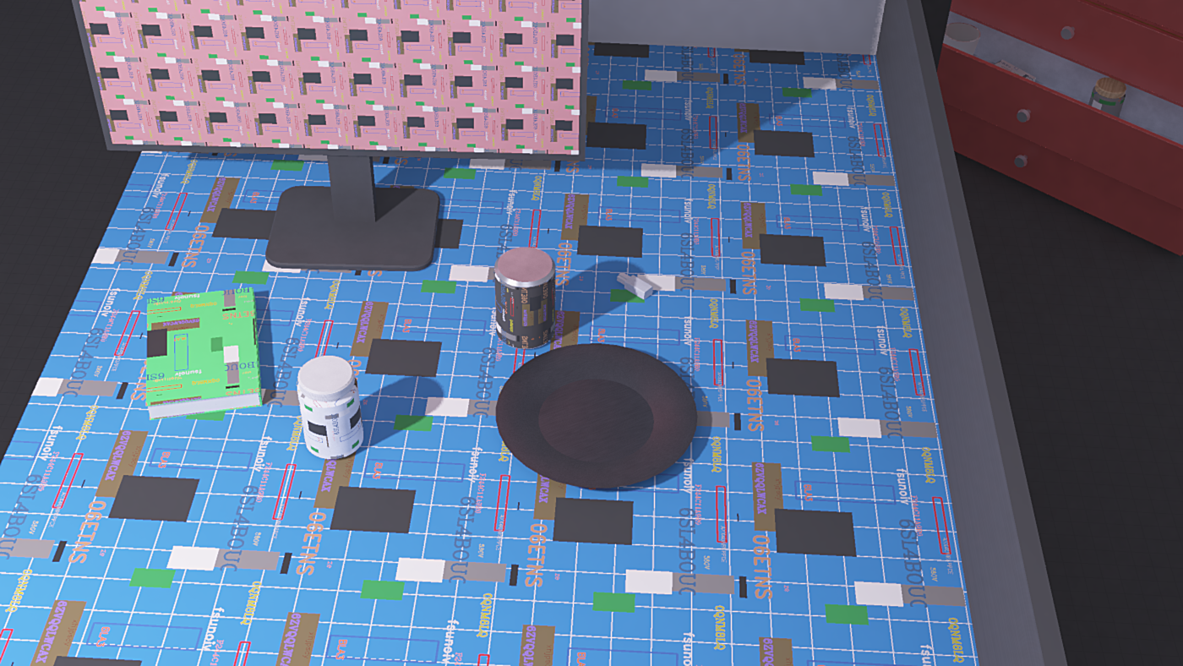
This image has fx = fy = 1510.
Compared with the spot at pixel (432, 161), is the book @ (202, 353) farther from the camera? Write 1 for yes and 0 for no.
Answer: 0
Along the viewing direction, how far away is the plate @ (596, 415) (meters)? Tell me briefly.
Answer: Estimated at 1.78m.
Give me the range from the camera to the spot at pixel (690, 391). Report lengths in meters. Tell me briefly.
Answer: It's 1.80m away.
What's the z-distance of the monitor @ (343, 100) from the camera (meters)? Tell me briefly.
Answer: About 1.88m from the camera.
What's the distance to the spot at pixel (609, 50) from the camera position (meters)? Tell me briefly.
Answer: I'd say 2.38m.
